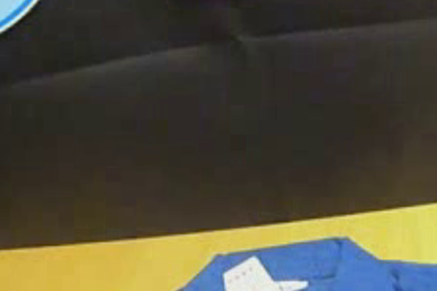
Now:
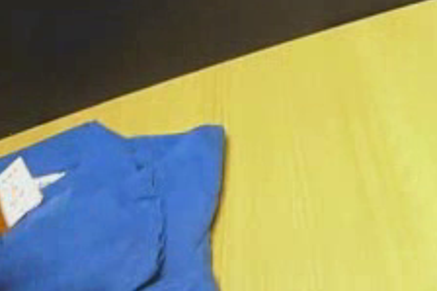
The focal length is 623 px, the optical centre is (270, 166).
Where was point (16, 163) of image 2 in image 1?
[251, 261]
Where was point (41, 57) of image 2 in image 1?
[296, 161]
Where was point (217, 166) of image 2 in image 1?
out of view
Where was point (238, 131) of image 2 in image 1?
out of view
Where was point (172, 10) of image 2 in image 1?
out of view
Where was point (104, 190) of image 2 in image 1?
out of view
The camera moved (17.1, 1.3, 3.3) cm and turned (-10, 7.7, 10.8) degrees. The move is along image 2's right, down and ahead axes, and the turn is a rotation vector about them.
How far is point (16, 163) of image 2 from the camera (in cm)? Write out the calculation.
Match in image 1: (251, 261)
Lens distortion: too large to triangulate
Depth ≈ 63.4 cm
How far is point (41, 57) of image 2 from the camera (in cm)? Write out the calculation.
Match in image 1: (296, 161)
Lens distortion: too large to triangulate
Depth ≈ 62.9 cm
